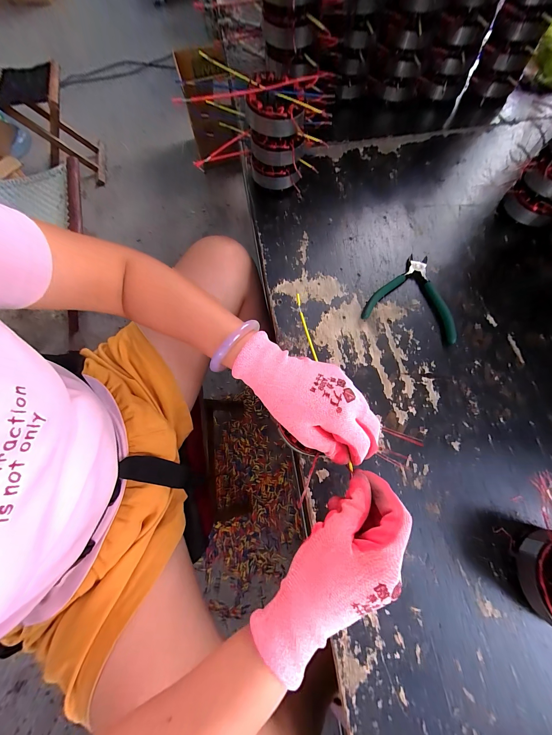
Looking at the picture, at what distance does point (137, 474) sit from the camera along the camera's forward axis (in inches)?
12.52

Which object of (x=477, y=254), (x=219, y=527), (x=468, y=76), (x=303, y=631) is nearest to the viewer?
(x=303, y=631)

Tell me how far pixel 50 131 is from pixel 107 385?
156.7cm

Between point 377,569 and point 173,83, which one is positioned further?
point 173,83

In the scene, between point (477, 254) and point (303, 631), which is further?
point (477, 254)

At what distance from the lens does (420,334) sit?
1.230ft

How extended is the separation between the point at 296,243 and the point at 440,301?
0.785 ft

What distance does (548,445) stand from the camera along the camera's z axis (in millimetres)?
323

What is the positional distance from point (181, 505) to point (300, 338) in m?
0.33

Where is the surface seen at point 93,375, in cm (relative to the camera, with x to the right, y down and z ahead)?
(-26.9, 1.2, 38.2)

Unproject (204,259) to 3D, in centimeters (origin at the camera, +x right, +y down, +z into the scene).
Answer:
(-11.5, -17.5, 42.1)

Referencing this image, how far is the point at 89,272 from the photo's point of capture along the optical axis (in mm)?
252

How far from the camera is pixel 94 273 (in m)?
0.25

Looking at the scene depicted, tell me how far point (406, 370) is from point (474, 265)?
22.3 centimetres

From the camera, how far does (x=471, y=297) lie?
39.2 cm

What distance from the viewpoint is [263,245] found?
422 millimetres

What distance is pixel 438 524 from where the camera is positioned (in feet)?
0.97

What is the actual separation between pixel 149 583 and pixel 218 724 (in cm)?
20.6

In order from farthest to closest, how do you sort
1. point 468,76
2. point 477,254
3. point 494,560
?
point 468,76, point 477,254, point 494,560

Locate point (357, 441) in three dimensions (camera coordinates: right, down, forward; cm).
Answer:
(7.3, 6.5, 23.1)

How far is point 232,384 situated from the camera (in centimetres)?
94.7

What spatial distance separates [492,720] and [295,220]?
2.083ft

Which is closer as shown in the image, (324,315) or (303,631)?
(303,631)
